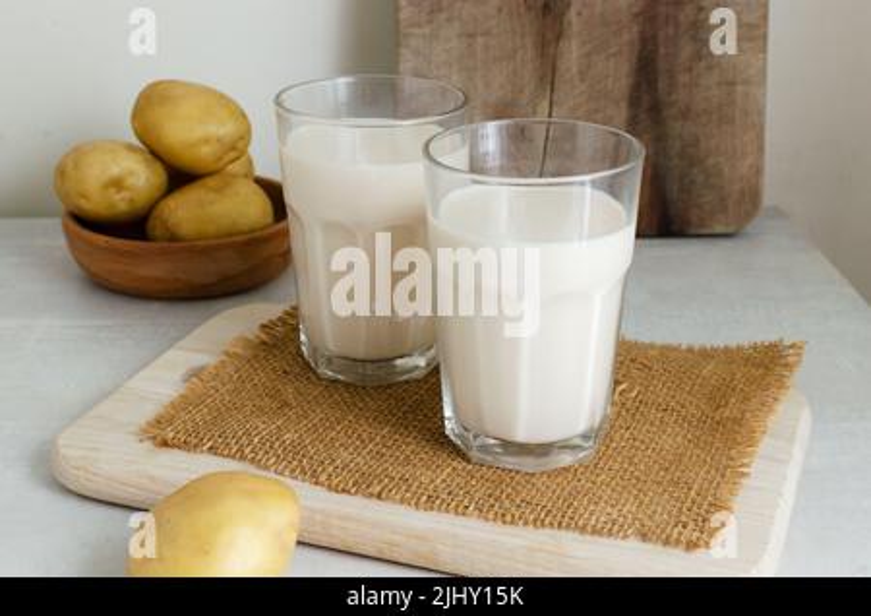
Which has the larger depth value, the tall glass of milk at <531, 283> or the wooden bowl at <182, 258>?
the wooden bowl
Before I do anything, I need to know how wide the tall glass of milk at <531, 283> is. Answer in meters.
about 0.07 m
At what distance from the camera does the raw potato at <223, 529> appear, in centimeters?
about 75 cm
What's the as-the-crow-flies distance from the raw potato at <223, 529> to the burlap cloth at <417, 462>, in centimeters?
about 11 cm
